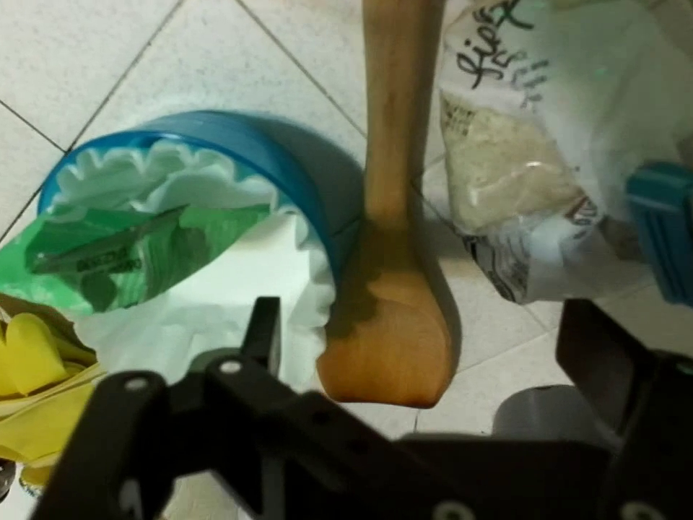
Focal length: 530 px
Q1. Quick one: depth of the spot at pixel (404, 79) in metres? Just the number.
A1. 0.193

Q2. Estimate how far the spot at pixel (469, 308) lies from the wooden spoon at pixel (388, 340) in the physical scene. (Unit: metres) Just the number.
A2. 0.043

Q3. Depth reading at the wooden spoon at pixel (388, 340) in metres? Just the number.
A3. 0.266

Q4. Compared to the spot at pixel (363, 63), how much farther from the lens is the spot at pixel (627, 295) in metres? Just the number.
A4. 0.052

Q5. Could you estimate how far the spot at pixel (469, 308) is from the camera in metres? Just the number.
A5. 0.263

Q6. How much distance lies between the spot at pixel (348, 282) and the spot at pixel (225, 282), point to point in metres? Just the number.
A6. 0.058

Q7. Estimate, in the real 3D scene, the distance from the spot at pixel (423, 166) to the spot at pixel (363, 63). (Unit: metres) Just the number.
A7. 0.048

